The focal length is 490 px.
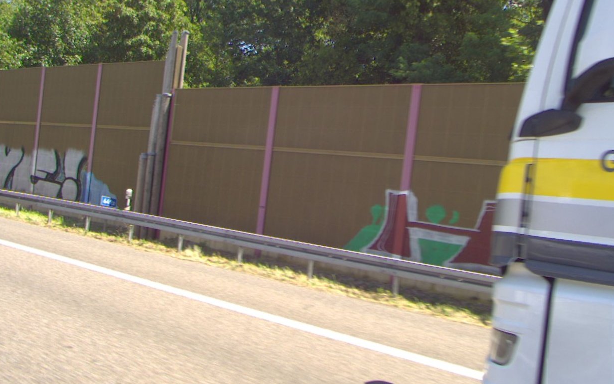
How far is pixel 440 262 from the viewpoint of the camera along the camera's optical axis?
1082 centimetres

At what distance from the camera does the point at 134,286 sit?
24.9 ft

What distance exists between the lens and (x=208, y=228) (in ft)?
47.7

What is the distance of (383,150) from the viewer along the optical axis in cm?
1172

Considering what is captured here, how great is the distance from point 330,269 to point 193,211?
496cm

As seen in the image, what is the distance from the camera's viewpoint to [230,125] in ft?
46.9

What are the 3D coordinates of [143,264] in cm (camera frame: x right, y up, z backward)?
(-330, -142, -998)

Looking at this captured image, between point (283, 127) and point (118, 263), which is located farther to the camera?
point (283, 127)

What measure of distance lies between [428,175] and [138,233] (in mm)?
9192

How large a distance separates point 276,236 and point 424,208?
4.12 metres

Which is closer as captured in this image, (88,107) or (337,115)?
(337,115)

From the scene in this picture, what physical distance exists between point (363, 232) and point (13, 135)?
19218 millimetres

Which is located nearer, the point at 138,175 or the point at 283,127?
the point at 283,127

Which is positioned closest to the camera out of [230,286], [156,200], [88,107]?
[230,286]

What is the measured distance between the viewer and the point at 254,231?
1359 centimetres

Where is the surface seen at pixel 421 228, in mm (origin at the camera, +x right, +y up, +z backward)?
(2589, -790, -11084)

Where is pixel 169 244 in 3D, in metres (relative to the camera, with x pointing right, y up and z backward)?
(-4.00, -1.47, -14.40)

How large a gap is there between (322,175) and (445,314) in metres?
5.18

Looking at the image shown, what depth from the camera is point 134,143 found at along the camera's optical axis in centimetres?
1877

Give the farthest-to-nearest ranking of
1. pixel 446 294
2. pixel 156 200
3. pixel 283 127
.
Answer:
1. pixel 156 200
2. pixel 283 127
3. pixel 446 294

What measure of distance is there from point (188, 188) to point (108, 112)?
694cm

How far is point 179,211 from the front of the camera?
15171 mm

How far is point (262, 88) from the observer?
541 inches
